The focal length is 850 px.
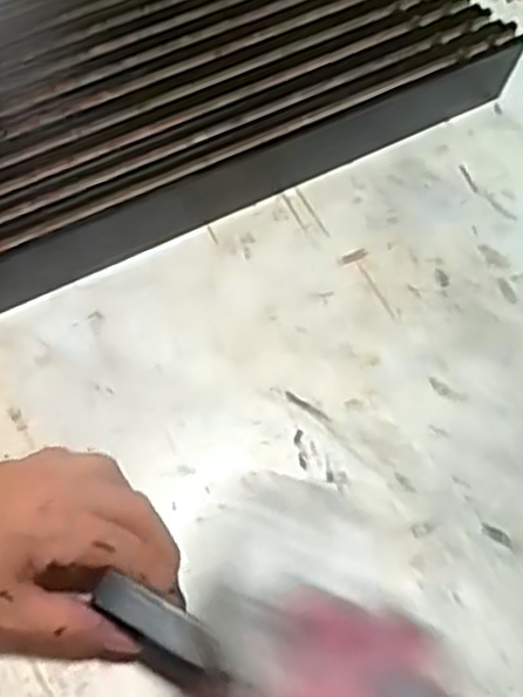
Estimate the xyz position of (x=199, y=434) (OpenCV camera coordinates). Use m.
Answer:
(-0.031, 0.043, 0.429)

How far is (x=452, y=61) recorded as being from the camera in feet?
1.554

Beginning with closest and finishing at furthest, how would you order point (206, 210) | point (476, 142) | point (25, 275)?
point (25, 275), point (206, 210), point (476, 142)

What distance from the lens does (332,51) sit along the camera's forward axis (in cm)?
46.8

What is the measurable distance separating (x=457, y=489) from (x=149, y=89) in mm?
258

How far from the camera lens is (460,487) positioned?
0.433m

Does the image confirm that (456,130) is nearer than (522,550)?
No

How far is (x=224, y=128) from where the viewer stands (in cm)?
44.4

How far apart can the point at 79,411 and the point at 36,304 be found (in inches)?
2.61

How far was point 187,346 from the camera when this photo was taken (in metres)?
0.446

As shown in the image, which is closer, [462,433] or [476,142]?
[462,433]

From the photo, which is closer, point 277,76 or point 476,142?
point 277,76

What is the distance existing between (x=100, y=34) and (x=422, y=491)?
0.296m

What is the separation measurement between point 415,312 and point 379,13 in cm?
17.2

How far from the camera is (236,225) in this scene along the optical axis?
1.579 ft

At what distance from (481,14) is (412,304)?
0.173m

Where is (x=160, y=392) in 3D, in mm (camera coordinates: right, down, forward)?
(-52, 22, 436)

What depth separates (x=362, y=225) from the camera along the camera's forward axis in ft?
1.600

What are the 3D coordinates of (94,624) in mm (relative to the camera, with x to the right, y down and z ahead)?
(-68, 112, 349)

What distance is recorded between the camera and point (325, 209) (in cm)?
48.9

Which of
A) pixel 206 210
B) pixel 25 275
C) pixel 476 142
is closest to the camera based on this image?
pixel 25 275

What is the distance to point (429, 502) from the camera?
1.406 feet

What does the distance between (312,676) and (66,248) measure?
0.243m
